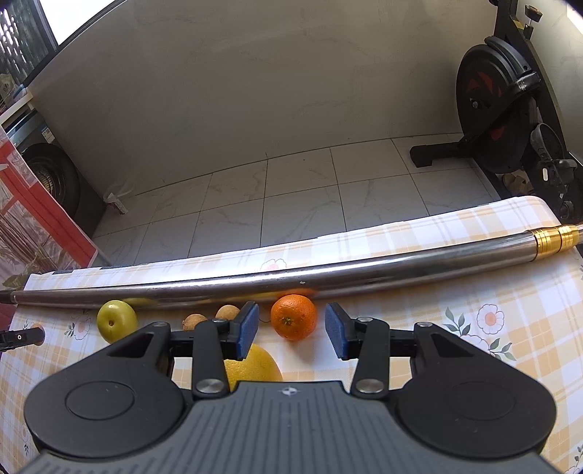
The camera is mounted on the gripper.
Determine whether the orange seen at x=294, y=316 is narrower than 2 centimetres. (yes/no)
No.
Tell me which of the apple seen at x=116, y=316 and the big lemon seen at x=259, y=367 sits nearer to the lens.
The big lemon.
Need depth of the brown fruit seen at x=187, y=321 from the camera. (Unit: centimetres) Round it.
21 centimetres.
